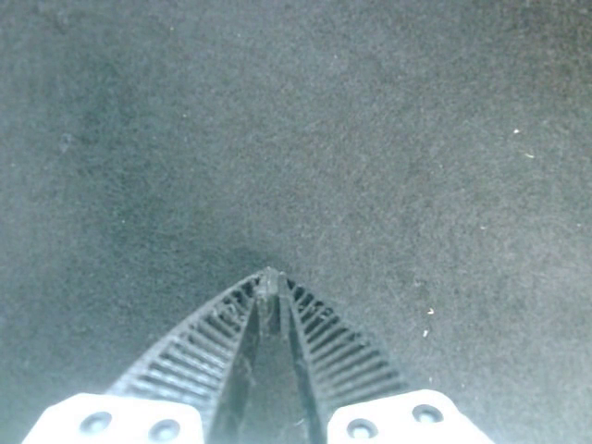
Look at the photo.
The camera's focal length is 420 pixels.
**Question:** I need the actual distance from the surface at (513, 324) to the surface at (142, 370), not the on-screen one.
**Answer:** 13.3 centimetres

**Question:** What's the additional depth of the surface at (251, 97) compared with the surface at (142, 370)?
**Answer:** 7.6 centimetres

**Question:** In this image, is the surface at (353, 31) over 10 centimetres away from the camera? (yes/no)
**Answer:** yes

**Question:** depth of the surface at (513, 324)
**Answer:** 15.9 centimetres

